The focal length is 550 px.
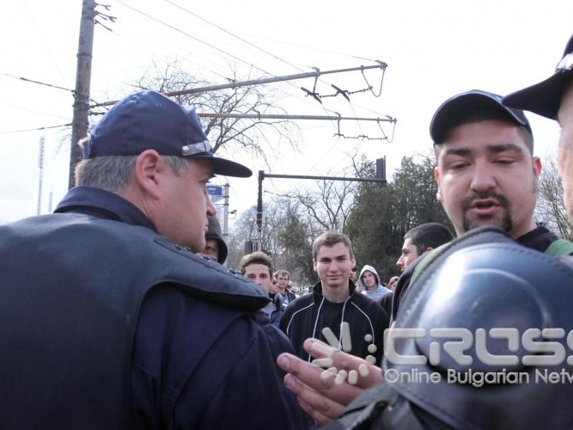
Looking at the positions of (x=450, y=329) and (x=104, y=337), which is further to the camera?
(x=104, y=337)

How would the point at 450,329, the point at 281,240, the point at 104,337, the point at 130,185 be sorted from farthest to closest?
the point at 281,240
the point at 130,185
the point at 104,337
the point at 450,329

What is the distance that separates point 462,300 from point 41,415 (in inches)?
47.6

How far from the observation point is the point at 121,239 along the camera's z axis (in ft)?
5.48

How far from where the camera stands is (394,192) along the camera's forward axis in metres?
35.9

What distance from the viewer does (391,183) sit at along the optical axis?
36920 mm

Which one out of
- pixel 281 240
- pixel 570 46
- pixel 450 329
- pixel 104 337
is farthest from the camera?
pixel 281 240

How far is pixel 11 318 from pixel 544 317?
138 cm

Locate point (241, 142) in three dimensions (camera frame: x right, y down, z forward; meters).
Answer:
(-2.18, -3.55, 26.98)

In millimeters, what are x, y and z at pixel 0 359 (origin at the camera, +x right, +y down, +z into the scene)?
(-785, 397, 1521)

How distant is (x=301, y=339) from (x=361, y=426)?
4.32 m

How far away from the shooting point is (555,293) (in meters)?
0.79

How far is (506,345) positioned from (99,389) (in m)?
1.11

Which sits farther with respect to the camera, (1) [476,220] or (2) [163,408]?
(1) [476,220]

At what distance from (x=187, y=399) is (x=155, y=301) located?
0.29 meters

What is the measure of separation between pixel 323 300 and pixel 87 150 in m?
3.47

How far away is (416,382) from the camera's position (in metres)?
0.82

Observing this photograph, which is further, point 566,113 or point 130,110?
point 130,110

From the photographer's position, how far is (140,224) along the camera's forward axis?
1955mm

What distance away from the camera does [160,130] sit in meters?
2.07

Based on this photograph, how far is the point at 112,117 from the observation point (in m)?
2.10

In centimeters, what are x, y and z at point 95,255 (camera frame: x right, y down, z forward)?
(-56, 12, 162)

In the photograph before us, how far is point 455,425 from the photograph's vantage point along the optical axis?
2.50ft
